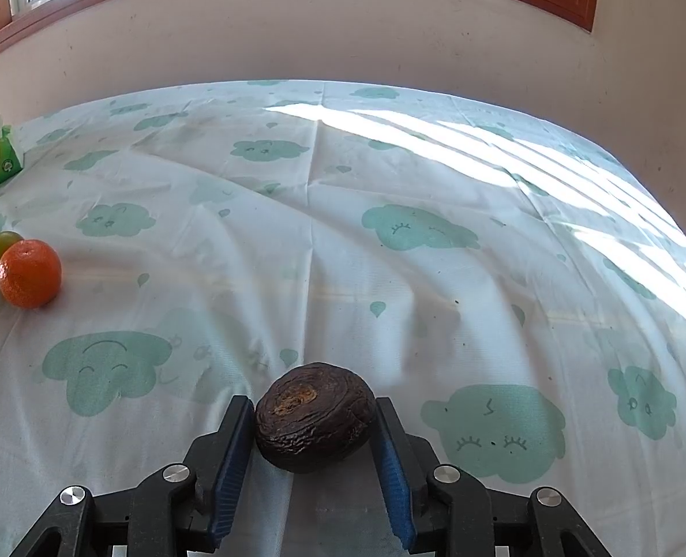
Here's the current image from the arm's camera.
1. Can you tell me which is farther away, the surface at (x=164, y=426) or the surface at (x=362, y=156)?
the surface at (x=362, y=156)
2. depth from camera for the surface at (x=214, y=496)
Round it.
6 centimeters
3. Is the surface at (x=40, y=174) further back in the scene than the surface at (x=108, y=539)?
yes
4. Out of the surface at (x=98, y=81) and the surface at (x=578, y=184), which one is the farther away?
the surface at (x=98, y=81)
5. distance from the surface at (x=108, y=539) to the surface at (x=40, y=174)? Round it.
38 centimeters
